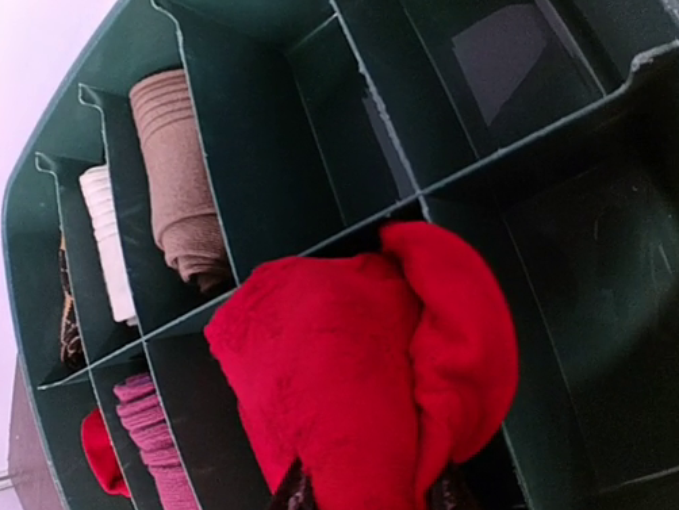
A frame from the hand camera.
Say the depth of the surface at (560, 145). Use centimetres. 9.5 cm, roughly.
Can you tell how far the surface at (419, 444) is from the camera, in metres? Maybe 0.078 m.
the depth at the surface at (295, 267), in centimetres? It's 10.0 cm away.
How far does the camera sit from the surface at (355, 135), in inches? The camera is 7.1 in from the surface at (355, 135).
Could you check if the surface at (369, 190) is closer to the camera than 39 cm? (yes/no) Yes.
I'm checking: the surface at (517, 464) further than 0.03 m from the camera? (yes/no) Yes.
